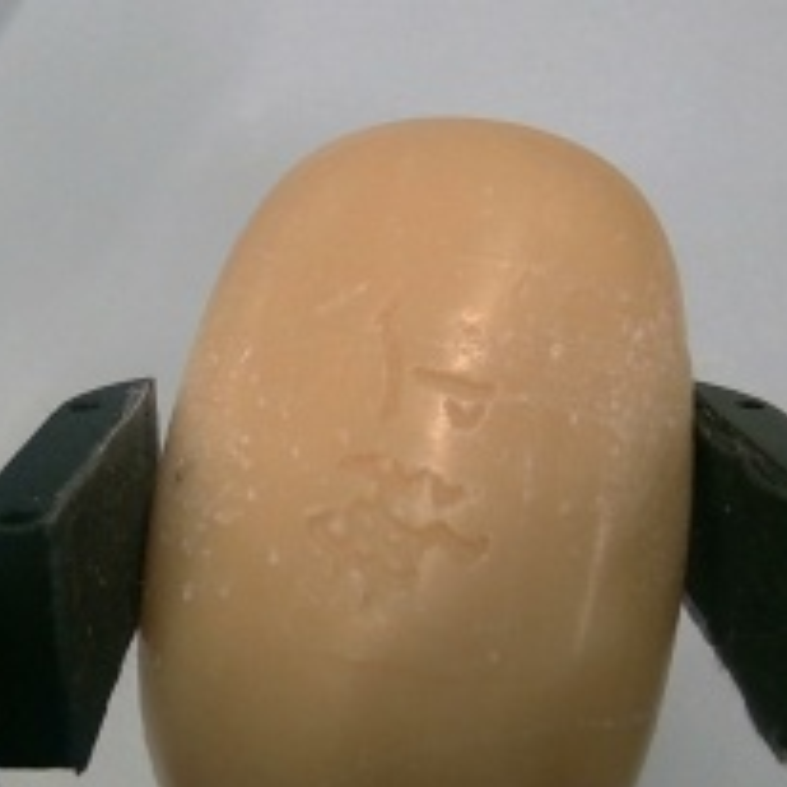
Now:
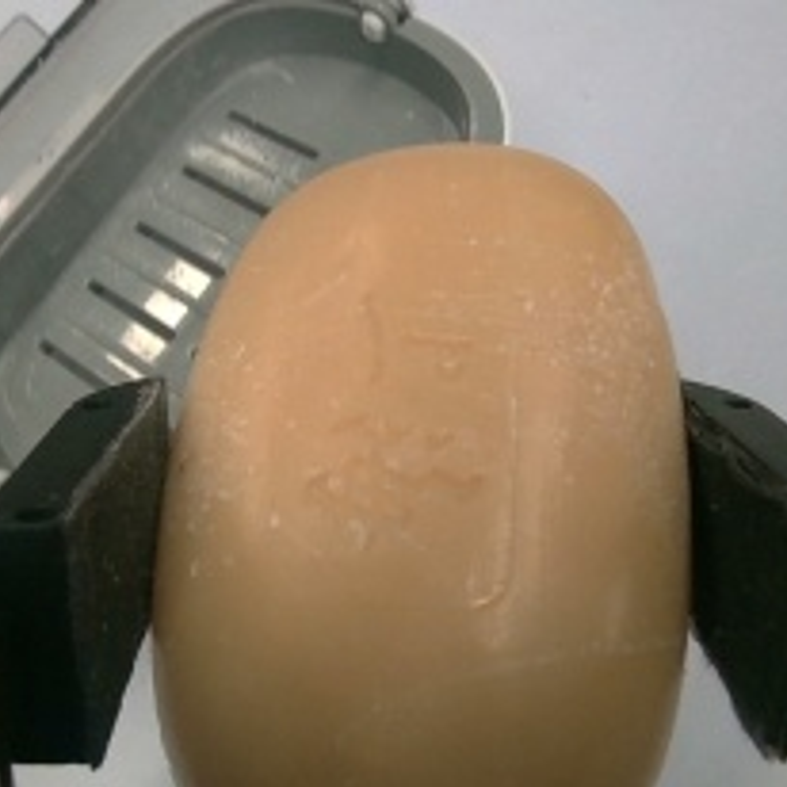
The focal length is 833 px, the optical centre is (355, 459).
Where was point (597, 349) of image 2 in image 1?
moved
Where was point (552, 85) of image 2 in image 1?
out of view
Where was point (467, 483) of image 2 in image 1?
moved
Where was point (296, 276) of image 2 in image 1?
moved
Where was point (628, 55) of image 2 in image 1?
out of view
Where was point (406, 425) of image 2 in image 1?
moved
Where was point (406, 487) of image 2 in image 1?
moved
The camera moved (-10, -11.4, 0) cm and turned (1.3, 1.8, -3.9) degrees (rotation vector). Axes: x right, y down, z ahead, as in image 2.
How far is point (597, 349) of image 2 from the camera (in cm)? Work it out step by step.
Match in image 1: it moved, so can't triangulate
Depth by eye ≈ 8.8 cm
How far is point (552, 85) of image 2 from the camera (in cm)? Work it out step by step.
Match in image 1: out of view, so can't triangulate
Depth by eye ≈ 21.5 cm
